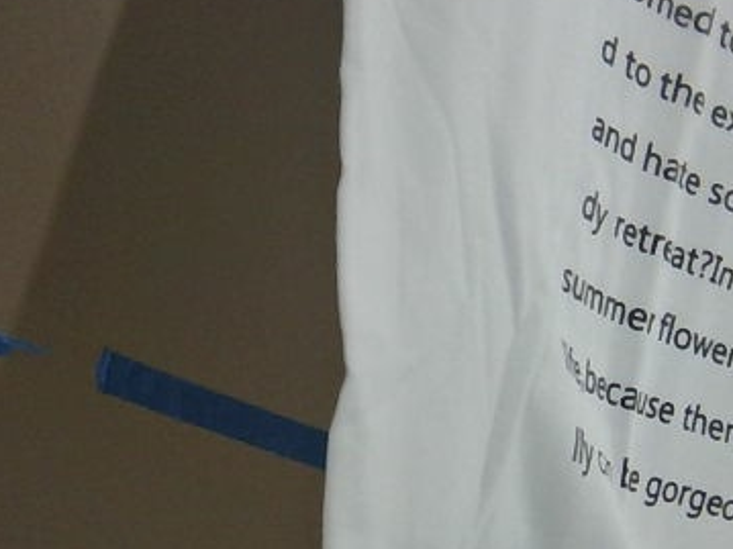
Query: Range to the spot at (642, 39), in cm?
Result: 27.6 centimeters
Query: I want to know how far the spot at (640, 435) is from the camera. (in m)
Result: 0.275 meters
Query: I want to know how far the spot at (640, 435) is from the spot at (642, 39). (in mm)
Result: 111 millimeters
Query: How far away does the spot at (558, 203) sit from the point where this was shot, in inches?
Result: 10.1 inches
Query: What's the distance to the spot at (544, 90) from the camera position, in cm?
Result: 25.2 centimeters
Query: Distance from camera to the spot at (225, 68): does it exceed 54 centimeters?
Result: nope
